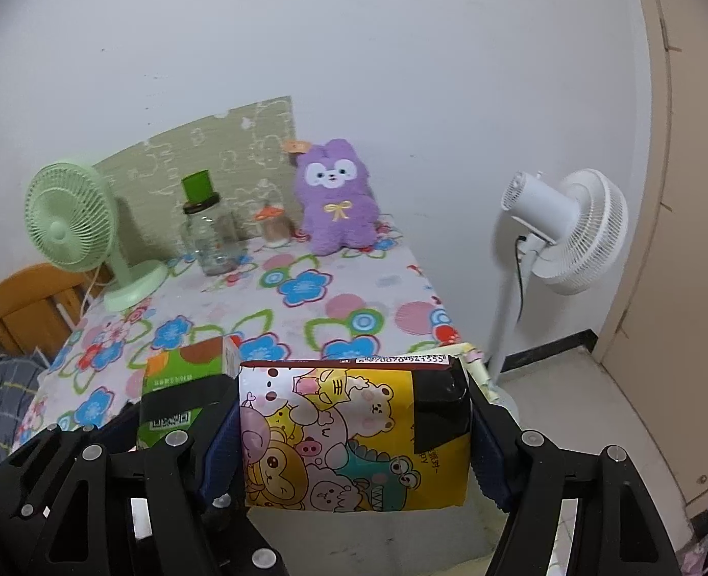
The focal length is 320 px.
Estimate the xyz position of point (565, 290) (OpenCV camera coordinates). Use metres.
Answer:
(0.447, 0.003, 0.556)

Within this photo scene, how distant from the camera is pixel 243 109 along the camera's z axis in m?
0.518

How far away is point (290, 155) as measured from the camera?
0.586 m

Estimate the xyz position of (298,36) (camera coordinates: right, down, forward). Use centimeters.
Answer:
(-10.5, -47.9, 44.9)

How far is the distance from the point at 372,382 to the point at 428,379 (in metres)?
0.017

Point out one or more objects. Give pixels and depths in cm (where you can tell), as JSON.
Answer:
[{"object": "purple plush rabbit", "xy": [339, 209], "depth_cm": 52.0}, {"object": "white standing fan", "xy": [571, 245], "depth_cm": 51.2}, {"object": "green lid", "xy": [198, 187], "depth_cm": 46.7}, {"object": "small orange-lidded jar", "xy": [273, 227], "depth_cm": 57.8}, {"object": "green desk fan", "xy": [71, 230]}, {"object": "yellow cartoon-print tissue pack", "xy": [352, 434], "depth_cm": 8.5}]

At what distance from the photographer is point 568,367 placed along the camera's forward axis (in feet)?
3.508

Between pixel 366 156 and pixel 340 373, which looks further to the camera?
pixel 366 156

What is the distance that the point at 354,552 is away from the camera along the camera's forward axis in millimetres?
168

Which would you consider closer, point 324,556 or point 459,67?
point 324,556

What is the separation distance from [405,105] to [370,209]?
0.801 feet

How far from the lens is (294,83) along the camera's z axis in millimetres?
506

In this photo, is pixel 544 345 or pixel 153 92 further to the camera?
pixel 544 345

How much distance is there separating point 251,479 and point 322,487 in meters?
0.023

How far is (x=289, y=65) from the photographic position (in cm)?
48.2

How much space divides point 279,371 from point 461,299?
2.697ft

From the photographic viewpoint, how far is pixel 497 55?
1.621ft

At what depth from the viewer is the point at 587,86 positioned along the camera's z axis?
20.39 inches
